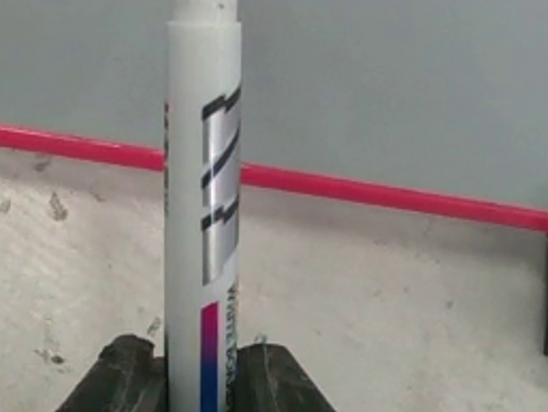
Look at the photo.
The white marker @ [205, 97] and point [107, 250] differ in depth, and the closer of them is the white marker @ [205, 97].
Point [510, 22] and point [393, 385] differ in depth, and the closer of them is point [510, 22].
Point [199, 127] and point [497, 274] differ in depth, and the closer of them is point [199, 127].
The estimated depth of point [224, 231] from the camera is 12.5 cm.
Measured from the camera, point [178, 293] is 12.7 cm away.
